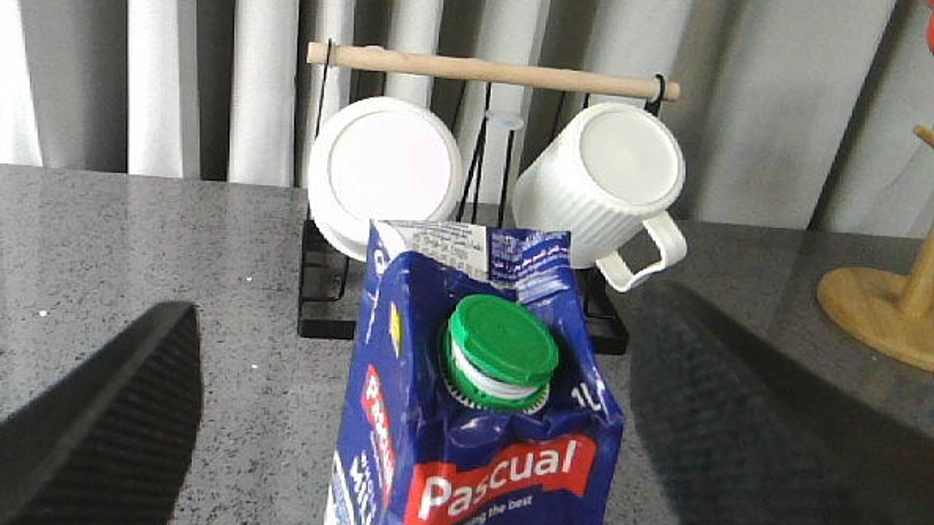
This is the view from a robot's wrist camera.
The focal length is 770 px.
Would you say the cup at [607, 179] is left or right of the gripper? -> Going by the photo, right.
How far forward of the tool tip is the cup at [607, 179], along the tool axis (millimetres)? Roughly is fine. -> About 319 millimeters.
